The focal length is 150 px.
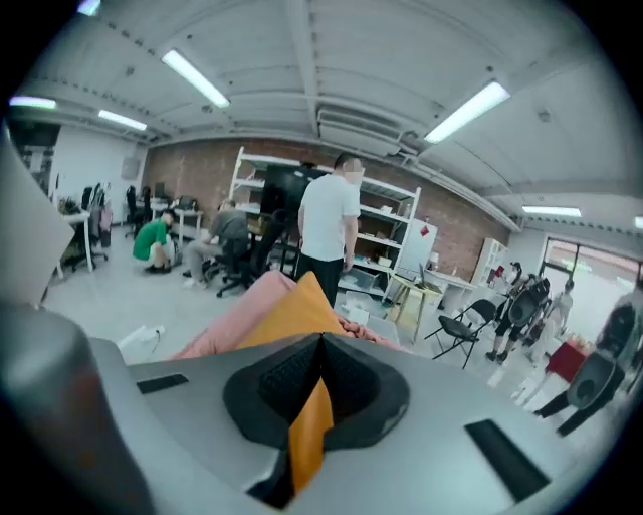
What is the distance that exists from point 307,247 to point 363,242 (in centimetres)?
186.5

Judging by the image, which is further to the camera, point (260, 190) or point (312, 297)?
point (260, 190)

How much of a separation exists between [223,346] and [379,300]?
93.82 inches

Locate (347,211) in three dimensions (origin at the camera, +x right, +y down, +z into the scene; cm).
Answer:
(16.7, -33.2, 102.9)

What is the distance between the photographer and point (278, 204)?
2044 mm

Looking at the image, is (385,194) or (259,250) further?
(385,194)

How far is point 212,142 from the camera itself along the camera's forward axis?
2543 millimetres

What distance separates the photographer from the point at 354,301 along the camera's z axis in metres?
1.932

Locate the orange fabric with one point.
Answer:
[306, 432]

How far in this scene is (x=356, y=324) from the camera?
0.348m

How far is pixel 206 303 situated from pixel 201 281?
395 mm

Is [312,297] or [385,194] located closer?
[312,297]

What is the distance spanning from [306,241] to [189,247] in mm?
1434

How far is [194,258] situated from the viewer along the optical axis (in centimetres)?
146.7

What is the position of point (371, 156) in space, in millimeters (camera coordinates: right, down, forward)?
(888, -1904, 2435)

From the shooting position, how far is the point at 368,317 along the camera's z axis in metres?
1.403

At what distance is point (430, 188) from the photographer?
258.3cm

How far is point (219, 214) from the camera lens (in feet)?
4.778
